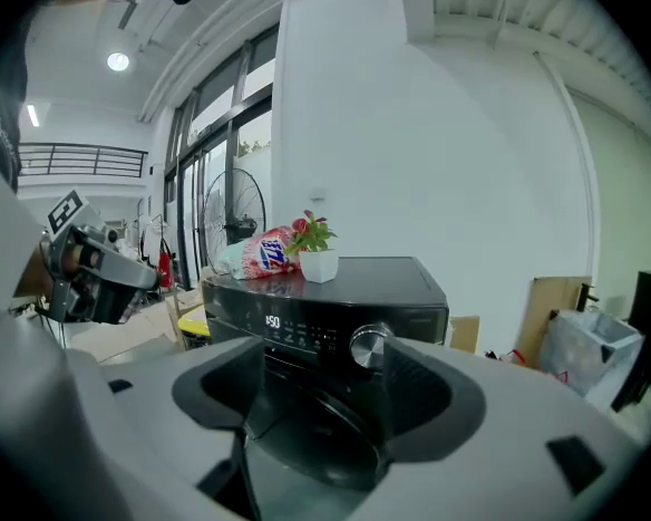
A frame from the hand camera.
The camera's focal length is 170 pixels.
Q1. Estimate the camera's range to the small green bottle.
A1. Small green bottle not visible

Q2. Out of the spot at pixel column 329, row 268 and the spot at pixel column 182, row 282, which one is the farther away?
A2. The spot at pixel column 182, row 282

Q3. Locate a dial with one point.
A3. column 370, row 347

